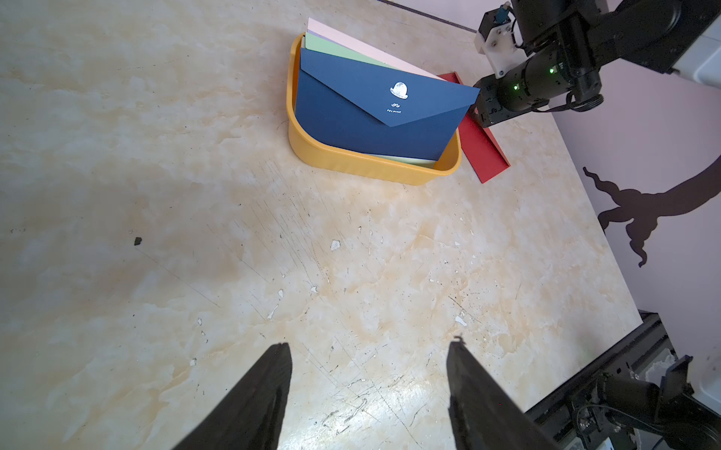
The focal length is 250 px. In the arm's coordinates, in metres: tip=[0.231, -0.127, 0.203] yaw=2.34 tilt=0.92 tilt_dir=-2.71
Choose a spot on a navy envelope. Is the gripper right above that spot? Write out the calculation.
Navy envelope: at (351, 113)
Spot straight below the gripper: (288, 336)
Offset right in the image: about 0.037 m
Offset up in the image: about 0.221 m
Image right, in the arm's axes = (cos(yaw), sin(yaw)) = (cos(2.34), sin(2.34)) = (-0.696, 0.718)
Image up, in the arm's axes = (-sin(yaw), cos(yaw)) = (-0.718, -0.696)
Move = offset right * image right + offset up * image up = 0.037 * (-0.696, 0.718) + 0.221 * (-0.718, -0.696) = (-0.184, -0.127) m
New position = tip + move = (0.231, -0.127) + (-0.184, -0.127) = (0.047, -0.254) m
Length of the move = sqrt((-0.184)^2 + (-0.127)^2) = 0.224 m
Lined up (within 0.02 m)? 0.224 >= 0.02, so no
